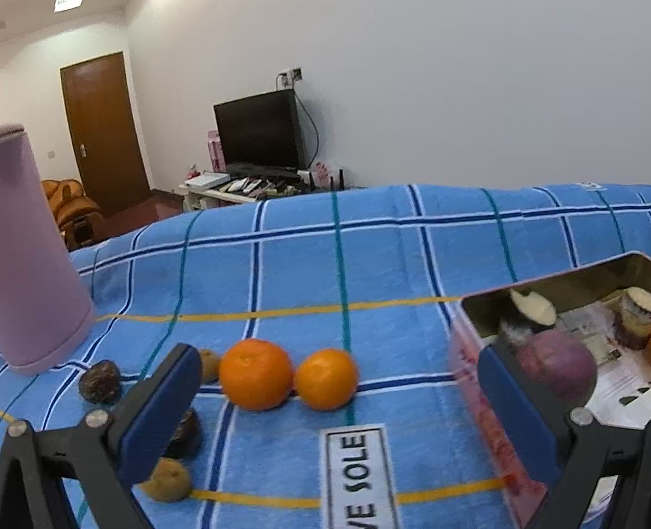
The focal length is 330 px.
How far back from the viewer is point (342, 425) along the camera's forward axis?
0.177 metres

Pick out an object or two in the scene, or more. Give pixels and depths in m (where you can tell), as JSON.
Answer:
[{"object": "blue checked cloth", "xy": [293, 260], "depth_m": 0.299}, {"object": "purple round fruit", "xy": [556, 367], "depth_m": 0.127}, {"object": "tall lilac cylinder", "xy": [14, 250]}, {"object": "metal tin", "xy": [472, 387]}]

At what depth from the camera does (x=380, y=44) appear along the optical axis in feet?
3.972

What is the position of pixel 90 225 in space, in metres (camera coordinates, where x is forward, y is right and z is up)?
(2.555, -2.227, 0.344)

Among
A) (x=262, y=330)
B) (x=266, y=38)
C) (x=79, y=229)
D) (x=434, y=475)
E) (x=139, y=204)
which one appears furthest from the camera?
(x=139, y=204)

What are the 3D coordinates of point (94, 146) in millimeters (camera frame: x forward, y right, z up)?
(3222, -2911, 1436)

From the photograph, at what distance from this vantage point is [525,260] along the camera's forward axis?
27.1 centimetres

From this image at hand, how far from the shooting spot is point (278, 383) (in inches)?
7.37

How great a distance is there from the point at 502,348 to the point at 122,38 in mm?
4919

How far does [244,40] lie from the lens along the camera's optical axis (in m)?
1.729

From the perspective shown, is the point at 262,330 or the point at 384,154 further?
the point at 384,154

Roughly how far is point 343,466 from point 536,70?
1.280 m

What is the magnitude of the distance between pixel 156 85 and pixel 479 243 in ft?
12.188

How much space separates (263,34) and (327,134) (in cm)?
78.7

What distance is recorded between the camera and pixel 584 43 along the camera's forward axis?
664mm

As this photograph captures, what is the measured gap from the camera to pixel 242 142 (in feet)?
6.344

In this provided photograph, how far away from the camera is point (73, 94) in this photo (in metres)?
2.773

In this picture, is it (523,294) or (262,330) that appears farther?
(262,330)
